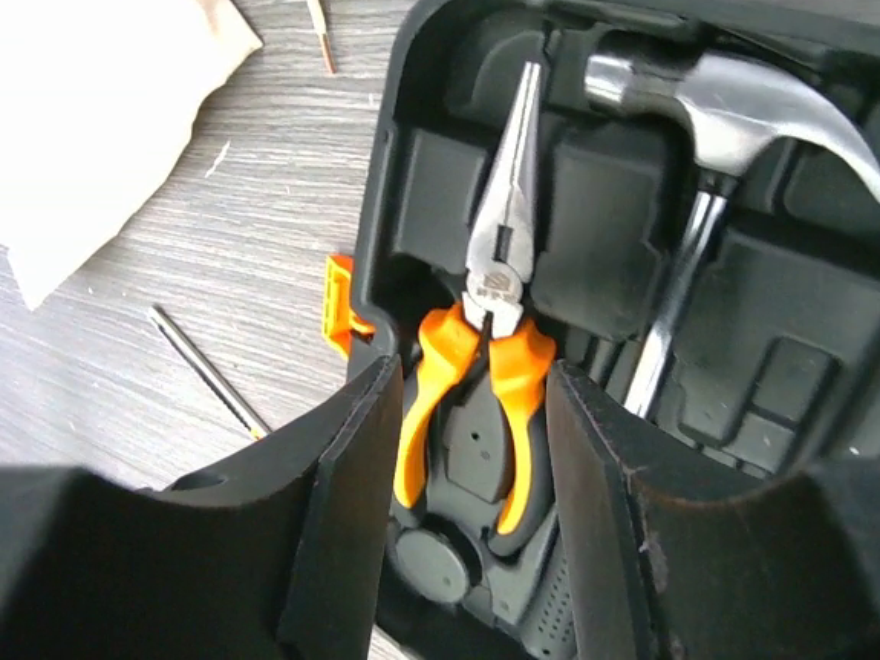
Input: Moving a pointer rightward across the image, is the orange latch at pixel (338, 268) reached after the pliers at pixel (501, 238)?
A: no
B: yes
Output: A
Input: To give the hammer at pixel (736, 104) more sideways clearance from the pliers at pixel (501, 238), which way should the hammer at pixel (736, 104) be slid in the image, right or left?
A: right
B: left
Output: A
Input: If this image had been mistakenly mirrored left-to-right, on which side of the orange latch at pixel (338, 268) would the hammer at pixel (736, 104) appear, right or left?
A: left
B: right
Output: A
